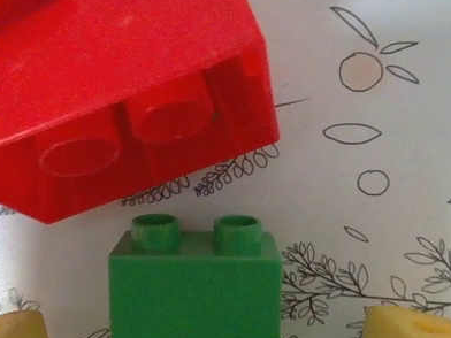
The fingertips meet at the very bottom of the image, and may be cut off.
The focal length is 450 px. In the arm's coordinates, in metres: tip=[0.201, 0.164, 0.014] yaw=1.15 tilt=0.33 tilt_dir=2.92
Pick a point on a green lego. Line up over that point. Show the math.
Green lego: at (195, 296)
Going straight down, the gripper lands at: (205, 329)
Offset right in the image: about -0.001 m
Offset up in the image: about 0.013 m
Image right, in the arm's axes = (cos(yaw), sin(yaw)) = (cos(1.15), sin(1.15)) = (0.408, 0.913)
Image up, in the arm's axes = (-sin(yaw), cos(yaw)) = (-0.913, 0.408)
Move = offset right * image right + offset up * image up = -0.001 * (0.408, 0.913) + 0.013 * (-0.913, 0.408) = (-0.012, 0.004) m
Goal = tip + move = (0.201, 0.164) + (-0.012, 0.004) = (0.189, 0.168) m
Length of the move = sqrt((-0.012)^2 + 0.004^2) = 0.013 m
Lined up already (within 0.02 m)? 0.013 < 0.02, so yes
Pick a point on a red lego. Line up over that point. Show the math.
Red lego: at (56, 98)
Going straight down, the gripper lands at: (205, 329)
Offset right in the image: about -0.018 m
Offset up in the image: about 0.047 m
Image right, in the arm's axes = (cos(yaw), sin(yaw)) = (cos(1.15), sin(1.15)) = (0.408, 0.913)
Image up, in the arm's axes = (-sin(yaw), cos(yaw)) = (-0.913, 0.408)
Move = offset right * image right + offset up * image up = -0.018 * (0.408, 0.913) + 0.047 * (-0.913, 0.408) = (-0.050, 0.003) m
Goal = tip + move = (0.201, 0.164) + (-0.050, 0.003) = (0.151, 0.167) m
Length of the move = sqrt((-0.050)^2 + 0.003^2) = 0.050 m
Lined up already (within 0.02 m)? 0.050 >= 0.02, so no
